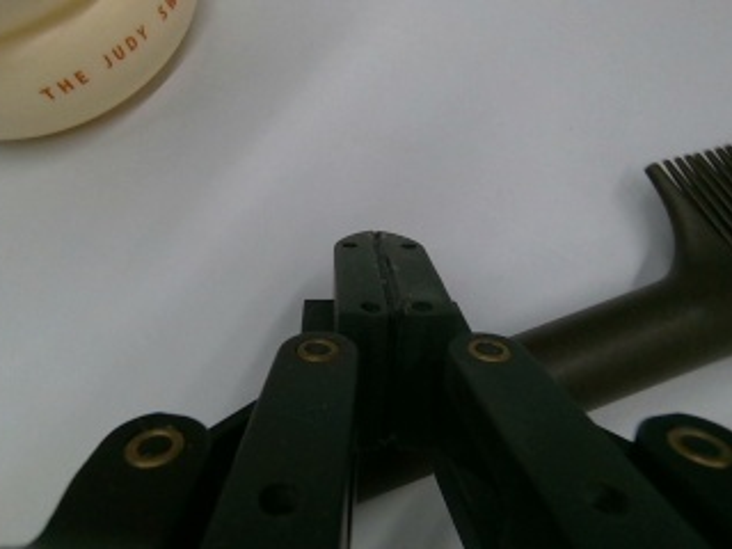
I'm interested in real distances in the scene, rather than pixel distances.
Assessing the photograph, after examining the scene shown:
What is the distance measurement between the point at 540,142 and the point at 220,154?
0.087 meters

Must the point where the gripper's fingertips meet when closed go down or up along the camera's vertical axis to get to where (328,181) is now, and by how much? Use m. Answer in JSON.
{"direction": "up", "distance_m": 0.027}

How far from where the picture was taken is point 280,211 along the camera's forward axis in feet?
0.423

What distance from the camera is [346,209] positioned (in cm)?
12.9

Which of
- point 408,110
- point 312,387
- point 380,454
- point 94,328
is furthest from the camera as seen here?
point 408,110

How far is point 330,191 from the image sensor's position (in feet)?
0.430

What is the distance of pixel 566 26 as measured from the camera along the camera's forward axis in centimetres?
14.9

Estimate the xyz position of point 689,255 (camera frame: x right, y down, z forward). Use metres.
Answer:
(0.066, -0.004, 0.104)

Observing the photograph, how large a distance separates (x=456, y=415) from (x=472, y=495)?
1.1 centimetres

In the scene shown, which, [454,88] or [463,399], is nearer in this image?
[463,399]

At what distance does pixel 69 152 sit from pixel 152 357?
6.9cm

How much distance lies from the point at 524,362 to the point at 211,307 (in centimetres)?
7.8

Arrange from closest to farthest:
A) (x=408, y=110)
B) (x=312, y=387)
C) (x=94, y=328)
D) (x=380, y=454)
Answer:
(x=312, y=387)
(x=380, y=454)
(x=94, y=328)
(x=408, y=110)

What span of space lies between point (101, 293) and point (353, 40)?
0.102 metres

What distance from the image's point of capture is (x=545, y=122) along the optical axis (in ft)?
0.449

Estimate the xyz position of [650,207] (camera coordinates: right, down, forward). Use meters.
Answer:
(0.071, -0.017, 0.127)

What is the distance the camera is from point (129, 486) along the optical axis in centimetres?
5.1

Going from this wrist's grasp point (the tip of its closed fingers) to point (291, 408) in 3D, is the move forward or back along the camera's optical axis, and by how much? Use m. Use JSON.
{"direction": "back", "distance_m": 0.052}

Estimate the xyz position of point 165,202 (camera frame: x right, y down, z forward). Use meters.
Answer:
(-0.054, -0.019, 0.131)

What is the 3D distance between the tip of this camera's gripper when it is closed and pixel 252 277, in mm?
34

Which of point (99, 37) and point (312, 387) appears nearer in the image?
point (312, 387)

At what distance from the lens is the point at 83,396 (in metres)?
0.112

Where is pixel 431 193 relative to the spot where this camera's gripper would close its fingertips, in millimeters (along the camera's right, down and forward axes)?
(13, -23, 18)

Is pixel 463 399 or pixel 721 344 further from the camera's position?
pixel 721 344

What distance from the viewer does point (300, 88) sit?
14.4 centimetres

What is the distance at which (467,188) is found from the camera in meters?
0.130
